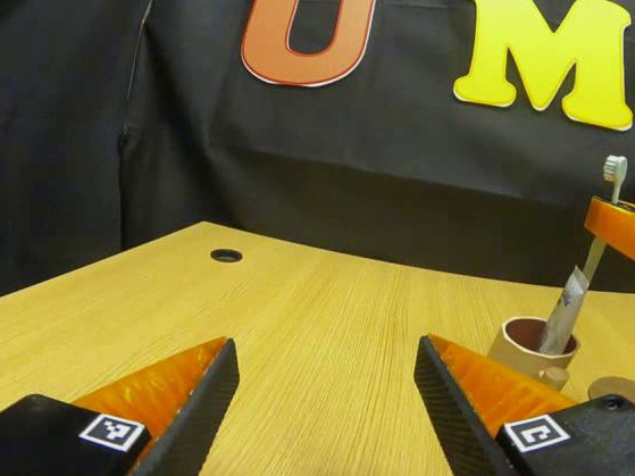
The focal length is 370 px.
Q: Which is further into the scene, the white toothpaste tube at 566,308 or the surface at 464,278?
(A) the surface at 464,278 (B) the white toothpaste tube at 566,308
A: A
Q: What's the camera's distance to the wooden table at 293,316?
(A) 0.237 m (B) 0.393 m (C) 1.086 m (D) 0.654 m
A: B
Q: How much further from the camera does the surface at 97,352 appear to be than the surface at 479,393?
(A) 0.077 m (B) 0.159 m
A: B
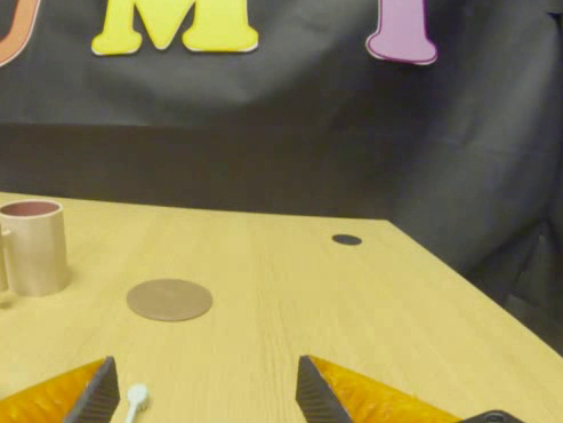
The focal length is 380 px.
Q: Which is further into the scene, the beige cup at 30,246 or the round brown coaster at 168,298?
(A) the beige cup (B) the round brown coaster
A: B
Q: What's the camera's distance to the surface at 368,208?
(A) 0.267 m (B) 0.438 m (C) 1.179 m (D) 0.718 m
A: D
